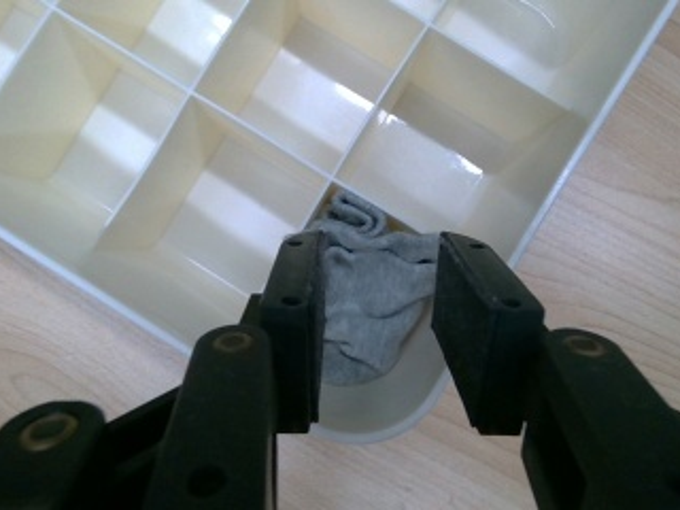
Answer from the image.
1. Find the distance between the crumpled grey sock located at [372, 309] and the camera. In inches, please.
Approx. 6.6 inches
2. Need depth of pixel [171, 137] from the camera. In inches, please.
Approx. 6.5 inches
3. I want to know how far pixel [385, 451] is from the camera. In inches, please.
Approx. 8.0 inches
4. Depth estimate for pixel [500, 443], please. In inches, please.
Approx. 8.0 inches
5. Between pixel [377, 253] and pixel [485, 32], which is at greater depth?
Pixel [485, 32]
6. Could you figure out which of pixel [411, 379] and pixel [5, 430] is farther away?
Pixel [411, 379]
